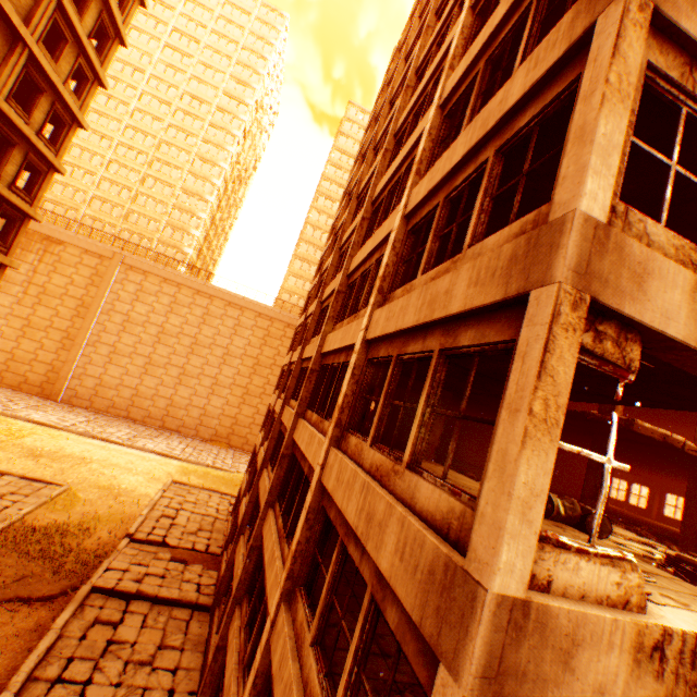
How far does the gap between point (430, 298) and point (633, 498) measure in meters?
78.9

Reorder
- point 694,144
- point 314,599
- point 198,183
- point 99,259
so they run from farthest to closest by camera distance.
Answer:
point 198,183 > point 99,259 > point 314,599 > point 694,144

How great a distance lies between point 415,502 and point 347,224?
54.4 feet

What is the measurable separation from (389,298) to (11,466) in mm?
30215

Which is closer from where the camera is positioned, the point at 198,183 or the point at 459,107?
the point at 459,107

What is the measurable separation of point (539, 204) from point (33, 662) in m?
18.3

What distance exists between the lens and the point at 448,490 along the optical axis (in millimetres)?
3465

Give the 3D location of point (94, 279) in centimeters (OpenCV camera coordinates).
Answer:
(-3010, -819, 4125)

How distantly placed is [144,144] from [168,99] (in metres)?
8.22

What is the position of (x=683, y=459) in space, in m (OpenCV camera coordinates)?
(10.87, 3.59, 11.31)

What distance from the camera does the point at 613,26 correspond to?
322cm

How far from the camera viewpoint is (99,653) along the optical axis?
11602mm

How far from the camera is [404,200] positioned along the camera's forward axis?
8109 mm

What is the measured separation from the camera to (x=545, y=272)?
2.95m

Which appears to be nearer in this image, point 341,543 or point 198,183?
point 341,543

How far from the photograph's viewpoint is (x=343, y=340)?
949 centimetres

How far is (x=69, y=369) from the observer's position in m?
39.7

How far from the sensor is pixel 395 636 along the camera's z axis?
345 centimetres

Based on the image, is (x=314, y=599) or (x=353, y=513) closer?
(x=353, y=513)

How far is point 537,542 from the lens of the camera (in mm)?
2689

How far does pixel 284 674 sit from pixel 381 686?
5.01ft

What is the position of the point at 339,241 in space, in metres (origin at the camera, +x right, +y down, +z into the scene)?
(-0.48, -5.56, 18.05)

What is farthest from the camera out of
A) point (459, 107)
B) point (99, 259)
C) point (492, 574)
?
point (99, 259)
